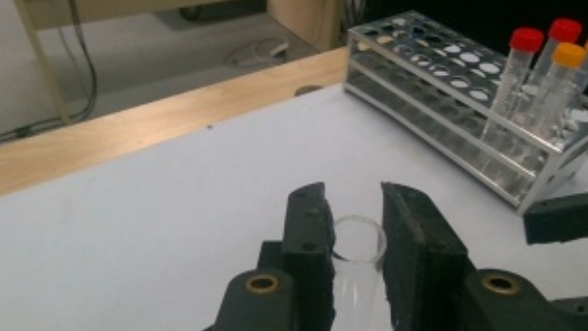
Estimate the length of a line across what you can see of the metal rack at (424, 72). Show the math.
Actual span ≈ 25.0 cm
Edge pixels: (372, 22), (576, 169)
Span in the image = √((576 − 372)² + (169 − 22)²) = 251 px
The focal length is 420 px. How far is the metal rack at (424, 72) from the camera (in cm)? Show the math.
Depth = focal length × actual span / span in the image = 420 × 25.0 / 251 = 41.8 cm
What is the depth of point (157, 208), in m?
0.346
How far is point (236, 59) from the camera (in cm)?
191.5
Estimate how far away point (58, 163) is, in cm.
40.2
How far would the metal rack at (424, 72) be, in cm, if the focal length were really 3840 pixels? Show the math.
Depth = focal length × actual span / span in the image = 3840 × 25.0 / 251 = 382.5 cm
